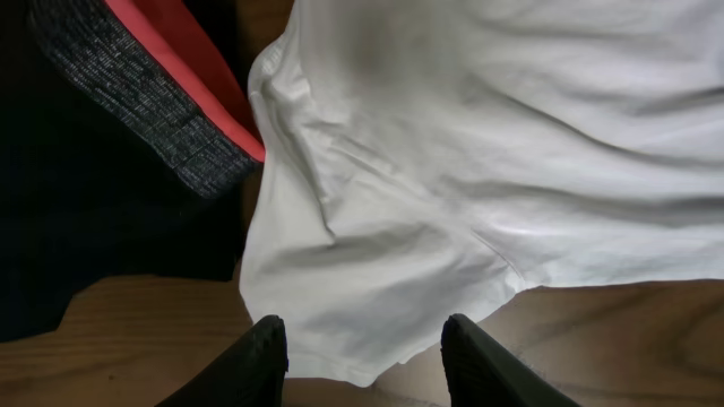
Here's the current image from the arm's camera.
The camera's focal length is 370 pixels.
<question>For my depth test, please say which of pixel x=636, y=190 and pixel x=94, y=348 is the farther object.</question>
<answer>Pixel x=94, y=348 is further.</answer>
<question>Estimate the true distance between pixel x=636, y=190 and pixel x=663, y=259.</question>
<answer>Looks like 5 cm.</answer>
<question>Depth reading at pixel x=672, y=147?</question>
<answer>I'd say 22 cm.</answer>
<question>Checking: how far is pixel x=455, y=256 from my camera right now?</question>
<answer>Roughly 24 cm.</answer>
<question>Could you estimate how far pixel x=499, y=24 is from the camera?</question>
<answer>It's about 22 cm away.</answer>
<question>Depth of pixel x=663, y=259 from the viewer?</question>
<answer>It's about 23 cm away.</answer>
